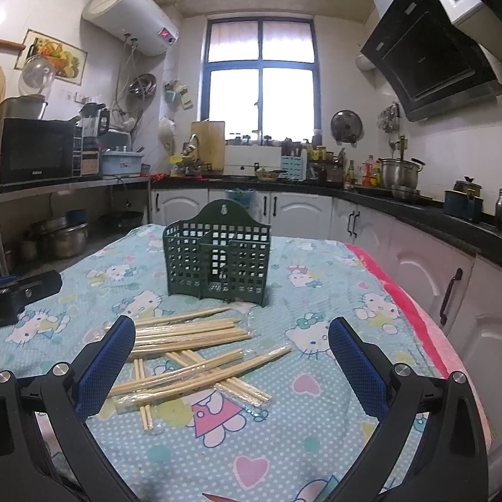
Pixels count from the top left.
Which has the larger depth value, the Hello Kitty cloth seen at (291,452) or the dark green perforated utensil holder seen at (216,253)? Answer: the dark green perforated utensil holder
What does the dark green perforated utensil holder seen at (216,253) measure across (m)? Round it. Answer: ~0.17 m
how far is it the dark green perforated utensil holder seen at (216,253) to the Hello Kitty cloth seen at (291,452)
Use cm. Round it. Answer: ~31 cm
